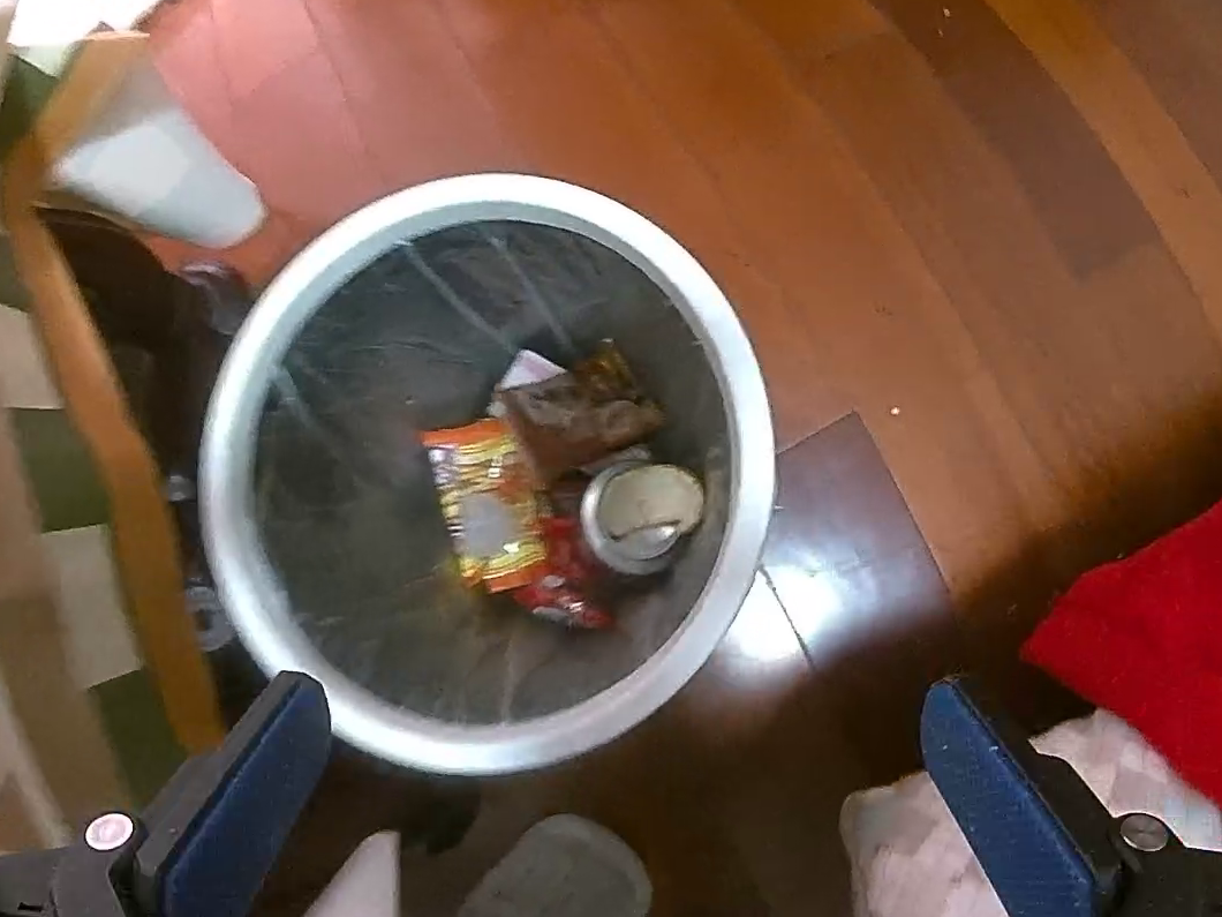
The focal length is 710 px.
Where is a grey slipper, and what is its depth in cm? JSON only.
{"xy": [550, 893], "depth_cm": 46.8}
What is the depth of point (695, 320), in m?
0.268
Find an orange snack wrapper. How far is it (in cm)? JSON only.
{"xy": [492, 518], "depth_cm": 45.5}
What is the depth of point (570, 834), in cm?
50.3
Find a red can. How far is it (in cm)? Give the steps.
Location: (631, 530)
Edges: (599, 562), (675, 464)
Size in pixels = √((675 − 599)² + (562 − 464)²) = 124 px
True size ≈ 6.8 cm
Depth = focal length × true size ÷ size in pixels = 710 × 6.8 ÷ 124 = 38.9 cm
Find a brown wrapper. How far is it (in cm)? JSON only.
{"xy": [585, 414], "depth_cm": 42.8}
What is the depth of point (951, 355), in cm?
51.6
